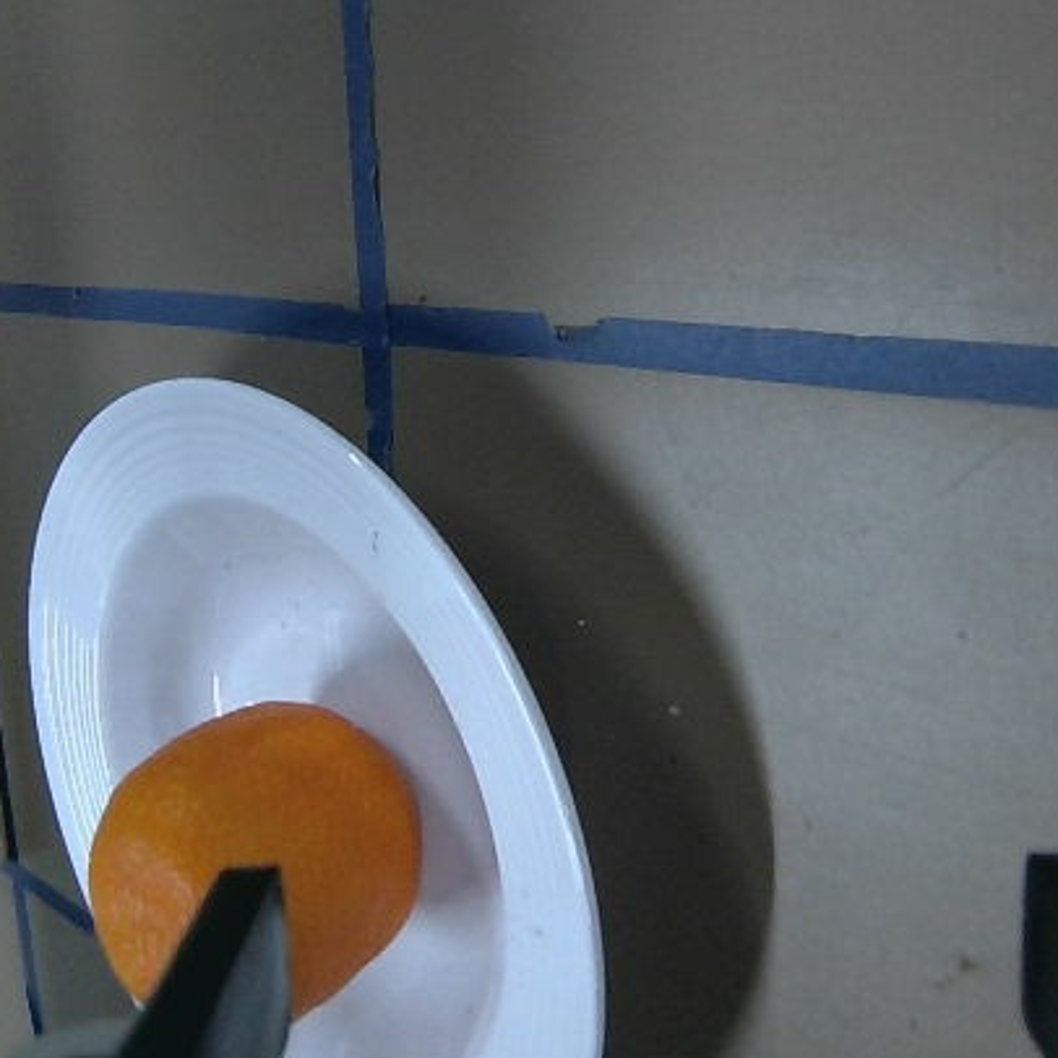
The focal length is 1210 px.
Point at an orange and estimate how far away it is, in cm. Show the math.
Location: (277, 783)
Endpoints: (92, 859), (418, 859)
Span in the image = 418 − 92 = 326 px
True span ≈ 7.5 cm
Distance from the camera = focal length × true span ÷ span in the image = 1210 × 7.5 ÷ 326 = 27.8 cm
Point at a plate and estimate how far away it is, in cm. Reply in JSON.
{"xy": [230, 561], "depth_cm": 32.0}
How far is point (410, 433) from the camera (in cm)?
29.1
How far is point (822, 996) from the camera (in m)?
0.243
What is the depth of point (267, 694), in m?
0.339
